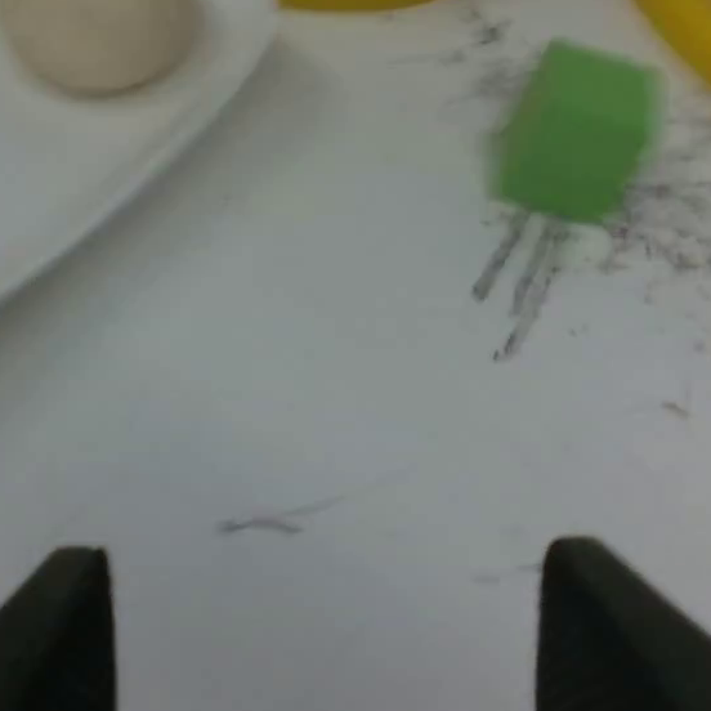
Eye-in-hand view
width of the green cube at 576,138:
1.5 inches
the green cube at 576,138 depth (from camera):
13.0 inches
